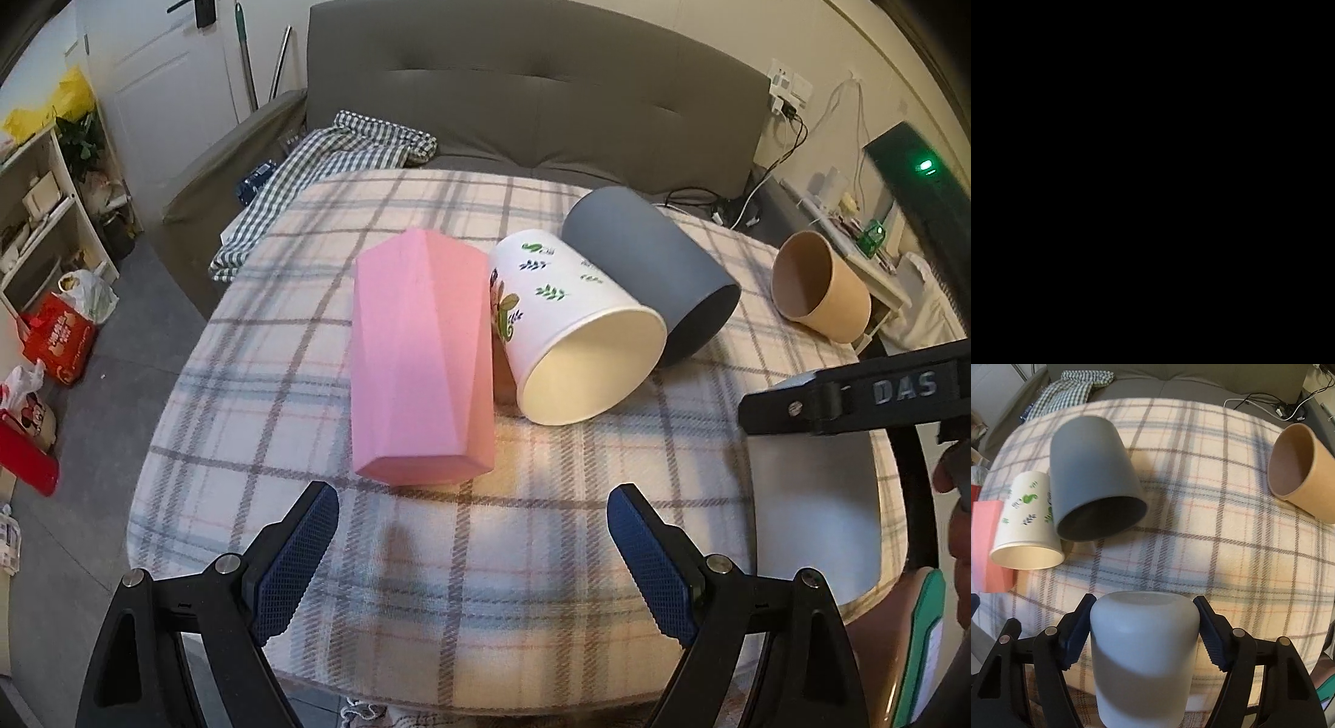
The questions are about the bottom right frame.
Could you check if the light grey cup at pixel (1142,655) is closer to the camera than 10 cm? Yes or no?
yes

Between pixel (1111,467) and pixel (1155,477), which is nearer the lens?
pixel (1111,467)

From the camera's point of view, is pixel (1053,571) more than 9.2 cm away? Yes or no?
yes

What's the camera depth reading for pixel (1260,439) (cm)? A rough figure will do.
approx. 17 cm

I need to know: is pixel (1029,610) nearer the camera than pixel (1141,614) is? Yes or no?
no

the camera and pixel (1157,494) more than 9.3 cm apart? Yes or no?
yes

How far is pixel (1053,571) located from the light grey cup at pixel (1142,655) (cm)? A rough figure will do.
approx. 13 cm

